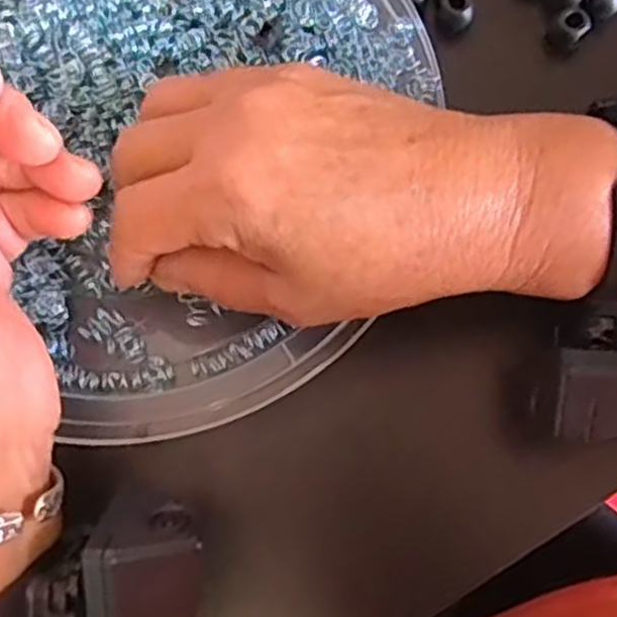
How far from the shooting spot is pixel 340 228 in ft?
0.711

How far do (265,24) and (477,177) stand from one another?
126 mm

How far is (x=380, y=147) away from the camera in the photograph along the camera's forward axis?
8.80 inches

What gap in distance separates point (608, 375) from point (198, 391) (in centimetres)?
13.6

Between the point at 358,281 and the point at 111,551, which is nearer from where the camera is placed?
the point at 111,551

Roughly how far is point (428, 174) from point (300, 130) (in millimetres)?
39

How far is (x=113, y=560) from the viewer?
0.196 metres

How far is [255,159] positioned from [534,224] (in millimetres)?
82

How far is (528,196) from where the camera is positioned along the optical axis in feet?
0.738

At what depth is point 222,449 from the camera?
32.4 centimetres

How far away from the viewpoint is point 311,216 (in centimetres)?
21.6

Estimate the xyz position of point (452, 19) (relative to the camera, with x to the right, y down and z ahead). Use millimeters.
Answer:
(59, -119, 314)

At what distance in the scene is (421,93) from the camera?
291 mm

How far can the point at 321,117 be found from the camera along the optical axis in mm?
226

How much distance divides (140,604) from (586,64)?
0.892 ft

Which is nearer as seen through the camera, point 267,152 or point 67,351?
point 267,152

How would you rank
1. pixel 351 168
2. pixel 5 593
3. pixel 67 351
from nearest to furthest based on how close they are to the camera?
1. pixel 5 593
2. pixel 351 168
3. pixel 67 351

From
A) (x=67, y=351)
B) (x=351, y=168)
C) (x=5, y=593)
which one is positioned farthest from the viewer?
(x=67, y=351)

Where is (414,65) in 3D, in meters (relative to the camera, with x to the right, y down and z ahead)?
(0.041, -0.094, 0.295)

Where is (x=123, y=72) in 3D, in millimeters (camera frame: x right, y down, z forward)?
(-72, -92, 299)

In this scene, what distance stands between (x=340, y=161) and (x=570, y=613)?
0.237 metres

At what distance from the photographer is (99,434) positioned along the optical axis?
26.7 cm

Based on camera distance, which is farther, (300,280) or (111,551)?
(300,280)
